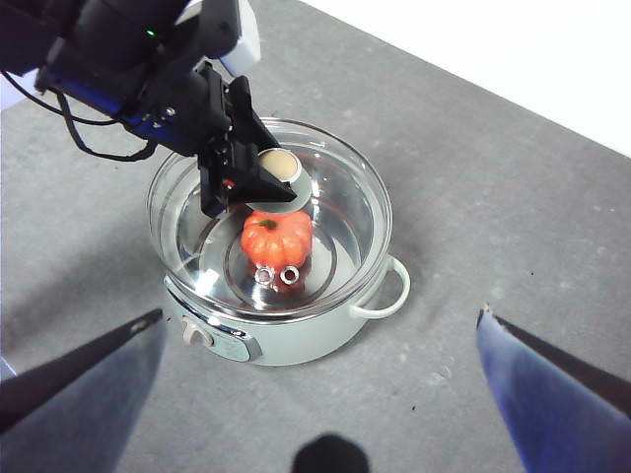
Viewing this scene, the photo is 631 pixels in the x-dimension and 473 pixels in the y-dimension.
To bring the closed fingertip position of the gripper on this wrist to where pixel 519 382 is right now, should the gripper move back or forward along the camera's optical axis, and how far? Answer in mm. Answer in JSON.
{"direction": "back", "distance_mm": 26}

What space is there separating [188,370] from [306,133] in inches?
11.72

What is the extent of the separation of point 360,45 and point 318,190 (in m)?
0.430

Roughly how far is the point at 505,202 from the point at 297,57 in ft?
1.481

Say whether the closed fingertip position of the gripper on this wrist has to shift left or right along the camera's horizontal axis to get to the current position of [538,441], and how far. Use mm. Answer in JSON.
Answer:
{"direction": "right", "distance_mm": 49}

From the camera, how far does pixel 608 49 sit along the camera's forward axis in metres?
0.609

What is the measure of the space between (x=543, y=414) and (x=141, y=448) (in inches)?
18.24

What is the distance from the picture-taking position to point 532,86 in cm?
72.0

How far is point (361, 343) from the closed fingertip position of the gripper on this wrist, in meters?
0.404

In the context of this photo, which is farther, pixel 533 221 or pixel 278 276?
pixel 533 221

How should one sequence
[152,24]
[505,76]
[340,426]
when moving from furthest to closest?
[505,76]
[340,426]
[152,24]

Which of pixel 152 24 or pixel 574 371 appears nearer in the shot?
pixel 574 371

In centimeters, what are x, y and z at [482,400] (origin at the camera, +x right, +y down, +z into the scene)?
(17.4, 18.1, 48.8)

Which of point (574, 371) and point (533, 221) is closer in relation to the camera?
point (574, 371)

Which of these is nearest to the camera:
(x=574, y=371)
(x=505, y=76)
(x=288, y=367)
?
(x=574, y=371)

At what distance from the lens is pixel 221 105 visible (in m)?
0.358

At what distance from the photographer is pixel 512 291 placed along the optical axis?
1.843 ft

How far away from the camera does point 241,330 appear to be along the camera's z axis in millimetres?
408

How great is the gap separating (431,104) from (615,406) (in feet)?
2.380

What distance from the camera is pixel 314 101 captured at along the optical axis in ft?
2.456

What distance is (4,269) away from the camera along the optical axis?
1.859 feet

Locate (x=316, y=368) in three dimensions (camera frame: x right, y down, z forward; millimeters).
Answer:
(-7, 151, 505)

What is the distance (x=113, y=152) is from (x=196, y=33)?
18.13 inches

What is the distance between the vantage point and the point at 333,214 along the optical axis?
1.808ft

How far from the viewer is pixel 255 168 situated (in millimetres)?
370

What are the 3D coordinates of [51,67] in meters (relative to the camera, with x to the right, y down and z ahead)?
(-0.171, -0.106, 0.280)

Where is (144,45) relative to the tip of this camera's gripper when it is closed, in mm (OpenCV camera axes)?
(-117, -150, 160)
